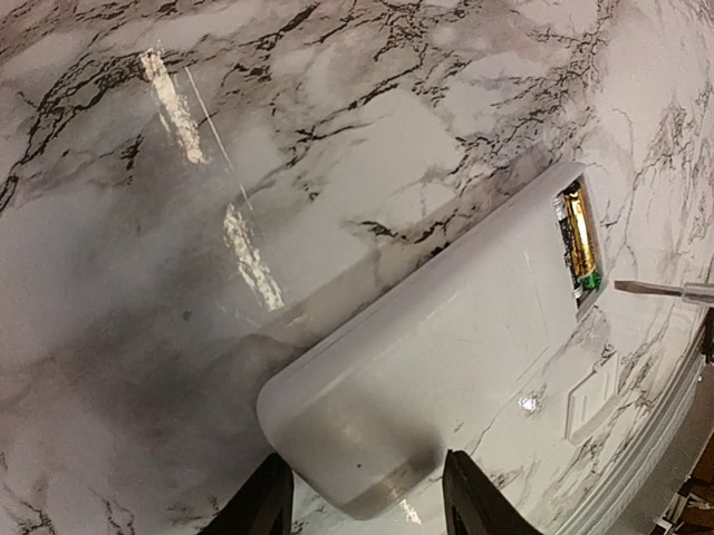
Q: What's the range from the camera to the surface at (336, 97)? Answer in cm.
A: 8.7
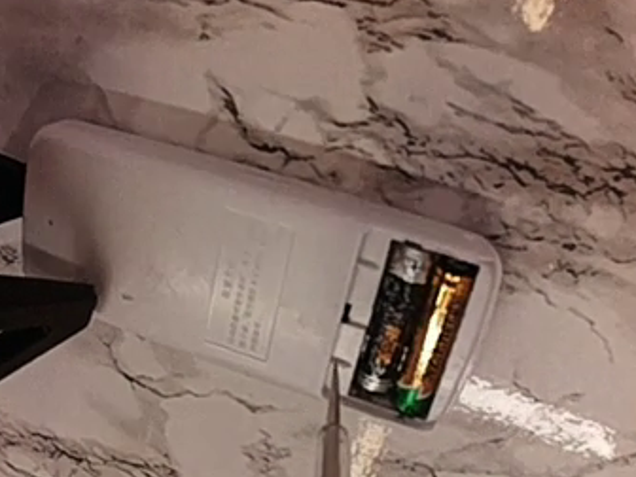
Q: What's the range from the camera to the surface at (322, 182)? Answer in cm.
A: 17.0
